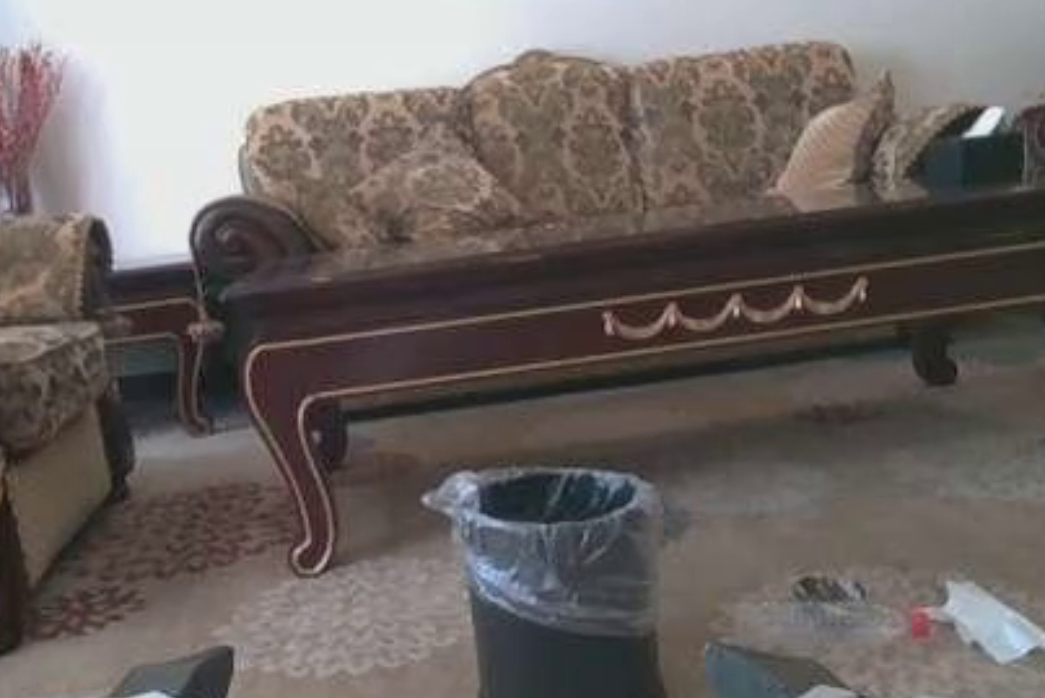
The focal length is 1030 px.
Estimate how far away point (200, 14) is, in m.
3.52
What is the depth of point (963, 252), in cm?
172.3
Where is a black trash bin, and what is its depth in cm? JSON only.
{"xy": [561, 546], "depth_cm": 109.0}
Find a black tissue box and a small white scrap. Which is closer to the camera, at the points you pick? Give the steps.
Black tissue box: pixel (960, 159), depth ≈ 188.1 cm
Small white scrap: pixel (981, 618), depth ≈ 127.4 cm
Comparison: 127.4 < 188.1
Closer to the camera: small white scrap
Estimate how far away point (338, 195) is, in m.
3.02
